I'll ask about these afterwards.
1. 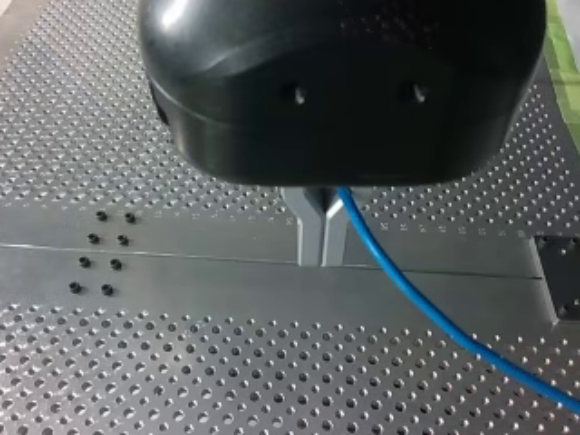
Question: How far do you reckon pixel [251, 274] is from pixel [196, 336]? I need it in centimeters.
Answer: Roughly 8.2 cm.

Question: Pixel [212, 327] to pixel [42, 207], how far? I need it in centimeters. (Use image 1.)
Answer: Roughly 23.9 cm.

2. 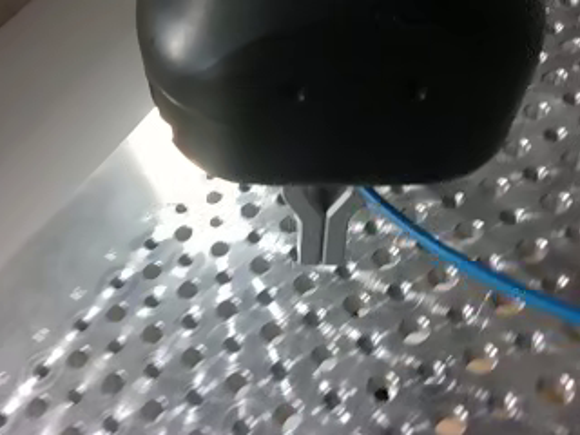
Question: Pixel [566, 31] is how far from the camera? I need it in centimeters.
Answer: Roughly 23.4 cm.

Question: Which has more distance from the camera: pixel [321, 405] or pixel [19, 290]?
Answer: Pixel [19, 290].

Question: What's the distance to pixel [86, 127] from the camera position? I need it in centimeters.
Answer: Roughly 156.2 cm.

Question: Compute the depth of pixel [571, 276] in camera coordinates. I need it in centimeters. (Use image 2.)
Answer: Roughly 16.5 cm.

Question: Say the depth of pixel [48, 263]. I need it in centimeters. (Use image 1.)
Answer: Roughly 53.4 cm.

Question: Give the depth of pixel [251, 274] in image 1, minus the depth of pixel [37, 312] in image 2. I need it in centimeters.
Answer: 31.8 cm.

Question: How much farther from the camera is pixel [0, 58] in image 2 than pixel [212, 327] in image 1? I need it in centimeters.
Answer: 152.7 cm.

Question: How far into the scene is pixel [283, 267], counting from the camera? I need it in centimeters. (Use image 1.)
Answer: Roughly 54.0 cm.

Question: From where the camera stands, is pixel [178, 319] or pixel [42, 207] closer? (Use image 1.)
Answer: Pixel [178, 319].

